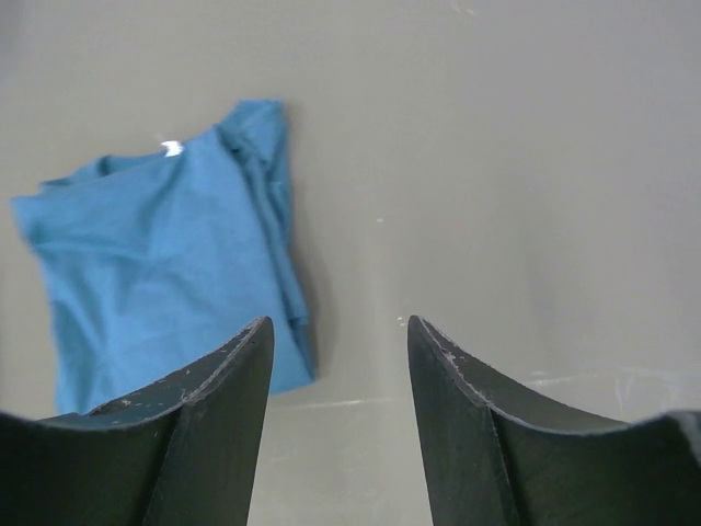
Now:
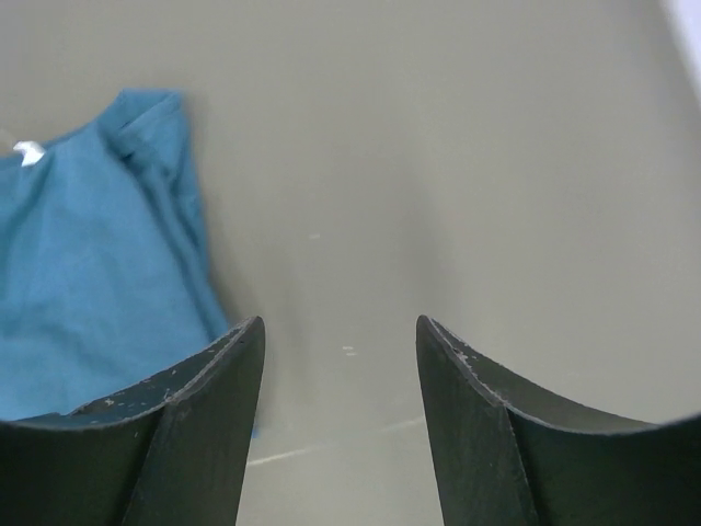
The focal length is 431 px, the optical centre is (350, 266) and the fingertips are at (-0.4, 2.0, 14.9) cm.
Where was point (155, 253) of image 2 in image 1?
[247, 223]
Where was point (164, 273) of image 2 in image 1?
[253, 239]
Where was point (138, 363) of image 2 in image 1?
[227, 307]
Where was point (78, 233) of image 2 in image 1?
[196, 207]
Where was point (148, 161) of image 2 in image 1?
[250, 154]
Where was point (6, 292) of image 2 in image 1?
[148, 248]
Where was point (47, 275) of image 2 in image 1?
[174, 238]
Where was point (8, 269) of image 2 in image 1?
[151, 231]
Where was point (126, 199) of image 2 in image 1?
[231, 182]
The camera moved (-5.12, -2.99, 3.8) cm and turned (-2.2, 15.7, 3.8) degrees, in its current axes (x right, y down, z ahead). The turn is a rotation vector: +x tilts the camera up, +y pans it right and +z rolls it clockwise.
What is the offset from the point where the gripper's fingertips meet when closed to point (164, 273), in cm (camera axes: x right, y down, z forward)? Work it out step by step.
Same point in image 1: (253, 239)
Lens distortion: small
Corrected for the turn = (253, 239) rotated by (2.2, -15.7, -3.8) degrees = (114, 230)
Disparity in x = 114 − 164 = -50 px
Pixels from centre = 114 − 350 = -236 px
Depth = (focal length × move right − pixels from centre × move ahead) ÷ disparity = (431 × (-5.12) − (-236) × 3.8) ÷ (-50) = (-2206.72 − (-896.8)) ÷ (-50) = -1309.92 ÷ (-50) = 26.2 cm
Right of the camera = (x − centre x) × depth ÷ focal length = (164 − 350) × 26.2 ÷ 431 = -11.3 cm
Down from the camera = (y − centre y) × depth ÷ focal length = (273 − 266) × 26.2 ÷ 431 = 0.4 cm
From the fingertips = (right, down, depth) − fingertips = (-11.3, 0.4, 26.2) − (-0.4, 2.0, 14.9) = (-10.9, -1.6, 11.3) cm
Between the fingers? no
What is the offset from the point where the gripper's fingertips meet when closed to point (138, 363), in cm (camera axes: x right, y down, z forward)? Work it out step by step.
Same point in image 1: (227, 307)
Lens distortion: small
Corrected for the turn = (227, 307) rotated by (2.2, -15.7, -3.8) degrees = (88, 308)
Disparity in y = 308 − 363 = -55 px
Pixels from centre = 308 − 266 = 42 px
Depth = (focal length × move down − pixels from centre × move ahead) ÷ disparity = (431 × (-2.99) − 42 × 3.8) ÷ (-55) = (-1288.69 − 159.6) ÷ (-55) = -1448.29 ÷ (-55) = 26.3 cm
Right of the camera = (x − centre x) × depth ÷ focal length = (138 − 350) × 26.3 ÷ 431 = -12.9 cm
Down from the camera = (y − centre y) × depth ÷ focal length = (363 − 266) × 26.3 ÷ 431 = 5.9 cm
From the fingertips = (right, down, depth) − fingertips = (-12.9, 5.9, 26.3) − (-0.4, 2.0, 14.9) = (-12.5, 3.9, 11.4) cm
Between the fingers? no
